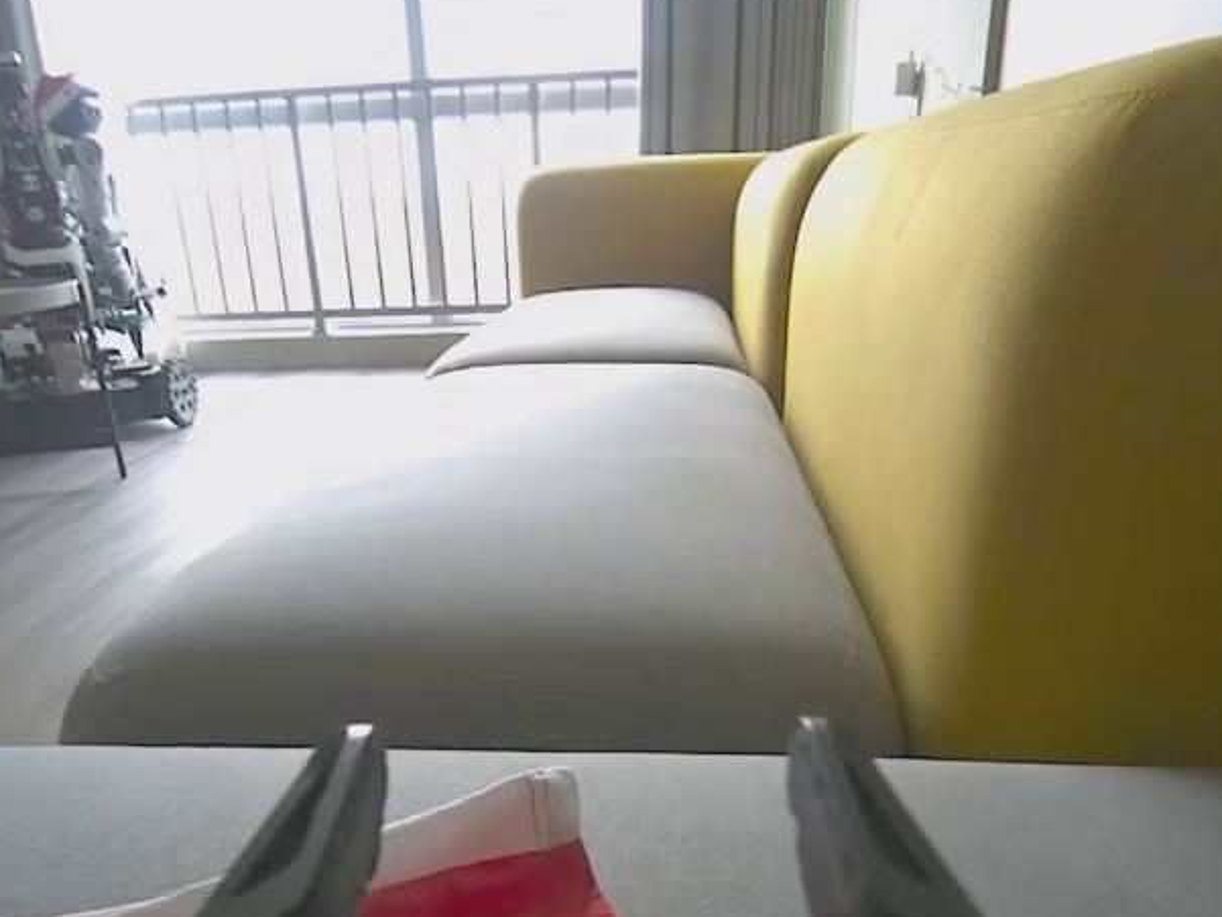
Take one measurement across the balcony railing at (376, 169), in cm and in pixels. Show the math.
Physical span ≈ 77.8 cm
Edges: (372, 85), (386, 323)
Span in the image = sqrt((386 - 372)^2 + (323 - 85)^2) = 238 px
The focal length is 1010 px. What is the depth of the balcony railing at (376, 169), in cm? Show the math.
Depth = focal length * physical span / span in the image = 1010 * 77.8 / 238 = 330.2 cm
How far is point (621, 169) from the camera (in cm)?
248.3
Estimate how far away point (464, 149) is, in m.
3.394
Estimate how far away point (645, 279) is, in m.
2.523
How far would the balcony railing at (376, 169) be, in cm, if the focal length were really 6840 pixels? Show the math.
Depth = focal length * physical span / span in the image = 6840 * 77.8 / 238 = 2235.9 cm
